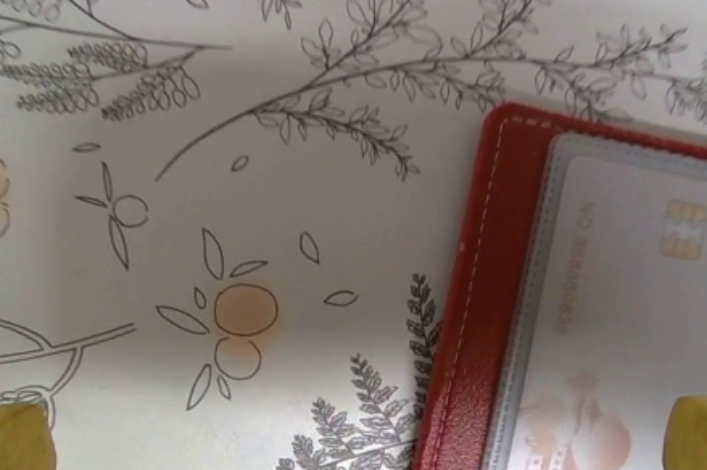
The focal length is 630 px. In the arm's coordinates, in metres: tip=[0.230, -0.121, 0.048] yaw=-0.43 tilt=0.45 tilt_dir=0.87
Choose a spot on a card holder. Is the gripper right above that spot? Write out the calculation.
Card holder: at (466, 345)
Spot straight below the gripper: (337, 362)
Offset right in the image ≈ 0.026 m
Offset up in the image ≈ 0.004 m
Image right, in the arm's axes = (cos(yaw), sin(yaw)) = (cos(-0.43), sin(-0.43)) = (0.909, -0.417)
Image up, in the arm's axes = (-sin(yaw), cos(yaw)) = (0.417, 0.909)
Move = offset right × image right + offset up × image up = 0.026 × (0.909, -0.417) + 0.004 × (0.417, 0.909) = (0.025, -0.007) m
Goal = tip + move = (0.230, -0.121) + (0.025, -0.007) = (0.255, -0.128) m
Length of the move = √(0.025² + (-0.007)²) = 0.026 m
Lined up (within 0.02 m)? 0.026 ≥ 0.02, so no
